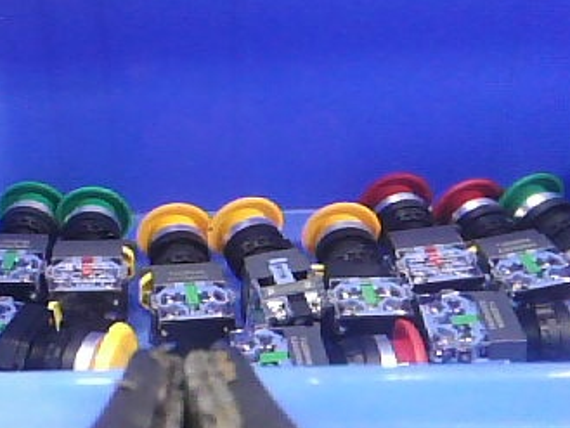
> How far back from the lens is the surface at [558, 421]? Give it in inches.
Approx. 5.5 in
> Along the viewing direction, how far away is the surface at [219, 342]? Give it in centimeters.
Approx. 35.8 cm
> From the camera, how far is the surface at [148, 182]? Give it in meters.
Approx. 0.449 m
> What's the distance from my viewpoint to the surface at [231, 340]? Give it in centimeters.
Approx. 35.0 cm
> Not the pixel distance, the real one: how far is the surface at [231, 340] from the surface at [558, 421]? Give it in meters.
Approx. 0.221 m
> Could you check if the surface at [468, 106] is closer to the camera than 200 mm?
No
